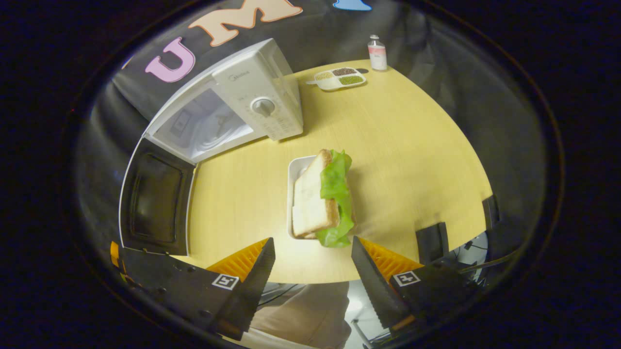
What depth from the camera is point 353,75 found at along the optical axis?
1.280ft

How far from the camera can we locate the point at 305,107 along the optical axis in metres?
0.408

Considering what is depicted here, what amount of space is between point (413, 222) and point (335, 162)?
0.194m

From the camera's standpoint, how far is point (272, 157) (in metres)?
0.372

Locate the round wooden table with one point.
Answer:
(412, 160)

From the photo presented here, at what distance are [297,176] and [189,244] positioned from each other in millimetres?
461

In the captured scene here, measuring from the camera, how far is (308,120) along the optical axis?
38.5cm

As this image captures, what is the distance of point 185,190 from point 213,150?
0.597ft

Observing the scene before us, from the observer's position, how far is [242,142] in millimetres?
402

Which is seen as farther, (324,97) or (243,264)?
(324,97)

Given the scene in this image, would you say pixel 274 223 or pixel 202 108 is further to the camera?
pixel 202 108

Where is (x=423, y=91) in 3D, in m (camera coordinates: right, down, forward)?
(0.355, -0.312, 0.306)

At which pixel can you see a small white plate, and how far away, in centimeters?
(296, 167), 31.0 centimeters

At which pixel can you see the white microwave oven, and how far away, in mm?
(252,97), 232 mm

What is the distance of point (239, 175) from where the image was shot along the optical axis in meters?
0.385

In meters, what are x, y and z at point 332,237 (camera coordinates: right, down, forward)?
(0.027, 0.078, 0.174)

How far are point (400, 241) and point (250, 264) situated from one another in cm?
24.7

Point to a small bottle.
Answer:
(377, 52)

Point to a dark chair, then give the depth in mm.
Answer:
(431, 242), 184 mm

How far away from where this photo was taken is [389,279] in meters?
0.068

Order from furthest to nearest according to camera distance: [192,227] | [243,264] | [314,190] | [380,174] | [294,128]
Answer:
1. [192,227]
2. [294,128]
3. [380,174]
4. [314,190]
5. [243,264]

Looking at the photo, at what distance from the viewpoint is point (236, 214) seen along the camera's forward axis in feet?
1.130
